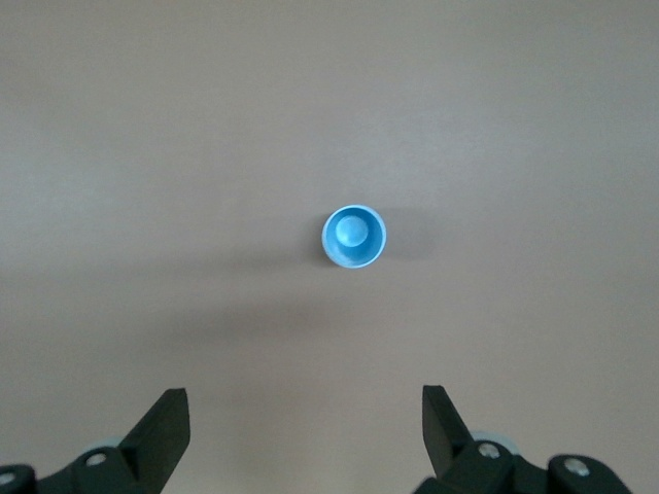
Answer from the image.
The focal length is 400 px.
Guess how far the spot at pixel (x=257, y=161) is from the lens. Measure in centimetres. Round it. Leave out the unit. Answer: 60
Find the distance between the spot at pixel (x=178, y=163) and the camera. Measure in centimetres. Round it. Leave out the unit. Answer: 60
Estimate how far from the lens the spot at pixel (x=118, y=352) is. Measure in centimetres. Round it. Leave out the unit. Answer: 63
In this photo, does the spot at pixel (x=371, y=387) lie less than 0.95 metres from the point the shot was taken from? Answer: yep
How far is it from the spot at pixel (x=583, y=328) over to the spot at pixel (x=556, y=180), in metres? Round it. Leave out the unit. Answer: 0.23
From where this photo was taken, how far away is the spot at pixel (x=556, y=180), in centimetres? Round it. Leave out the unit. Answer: 59
